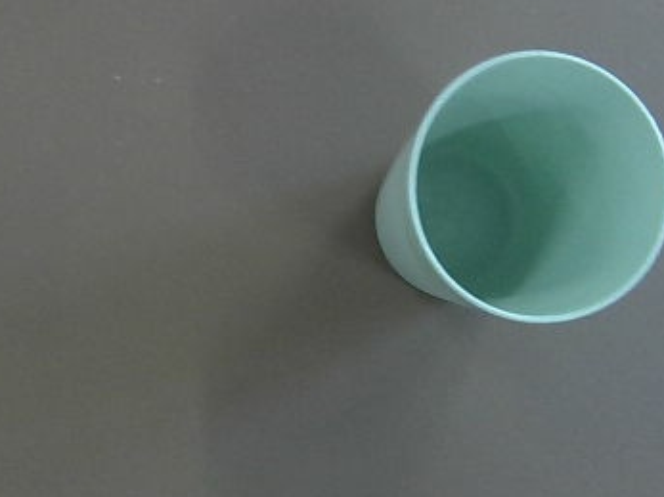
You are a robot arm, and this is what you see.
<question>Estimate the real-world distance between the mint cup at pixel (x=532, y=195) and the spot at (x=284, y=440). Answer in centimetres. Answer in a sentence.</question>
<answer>It comes to 12.0cm.</answer>
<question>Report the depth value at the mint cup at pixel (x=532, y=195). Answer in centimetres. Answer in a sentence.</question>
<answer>It's roughly 31.1cm from the lens.</answer>
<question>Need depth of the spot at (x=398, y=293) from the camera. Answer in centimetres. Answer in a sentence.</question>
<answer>I'd estimate 31.4cm.</answer>
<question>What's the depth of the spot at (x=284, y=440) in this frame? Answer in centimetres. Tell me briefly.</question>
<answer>30.2cm or so.</answer>
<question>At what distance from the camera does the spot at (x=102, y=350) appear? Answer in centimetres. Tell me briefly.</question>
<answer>Roughly 29.4cm from the viewpoint.</answer>
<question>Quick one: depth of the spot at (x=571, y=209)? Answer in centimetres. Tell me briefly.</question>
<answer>Maybe 29.0cm.</answer>
